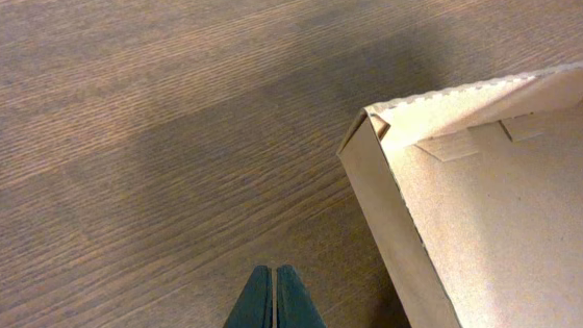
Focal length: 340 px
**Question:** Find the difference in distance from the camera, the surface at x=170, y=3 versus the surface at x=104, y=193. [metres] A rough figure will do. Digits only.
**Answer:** 0.04

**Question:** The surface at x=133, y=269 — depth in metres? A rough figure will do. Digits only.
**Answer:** 0.21

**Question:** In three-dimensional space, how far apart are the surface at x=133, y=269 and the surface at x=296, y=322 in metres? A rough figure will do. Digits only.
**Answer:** 0.18

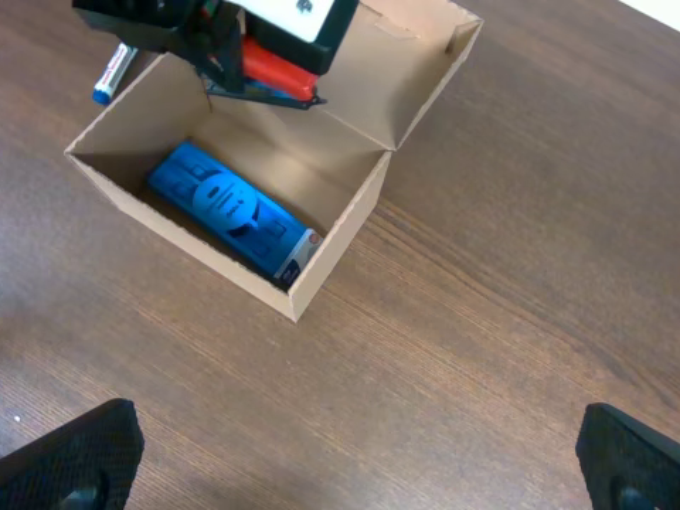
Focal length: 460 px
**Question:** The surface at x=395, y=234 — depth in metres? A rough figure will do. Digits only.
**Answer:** 0.43

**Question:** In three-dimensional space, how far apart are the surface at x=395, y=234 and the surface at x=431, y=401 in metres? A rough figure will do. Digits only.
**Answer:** 0.15

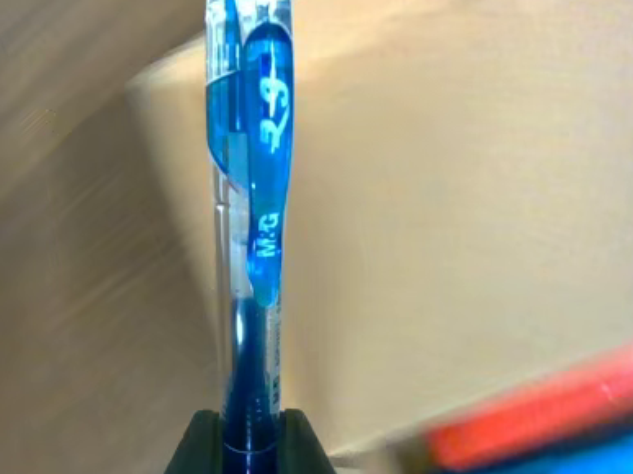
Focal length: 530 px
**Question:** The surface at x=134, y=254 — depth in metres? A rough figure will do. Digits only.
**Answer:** 0.29

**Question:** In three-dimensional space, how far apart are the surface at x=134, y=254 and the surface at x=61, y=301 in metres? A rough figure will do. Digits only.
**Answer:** 0.06

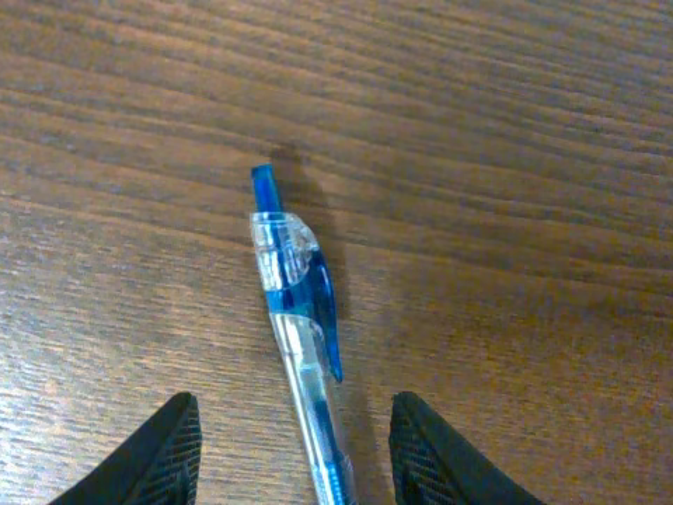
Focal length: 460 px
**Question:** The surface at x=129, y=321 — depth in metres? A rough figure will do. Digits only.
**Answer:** 0.11

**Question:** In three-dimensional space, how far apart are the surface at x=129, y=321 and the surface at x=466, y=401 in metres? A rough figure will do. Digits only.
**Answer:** 0.09

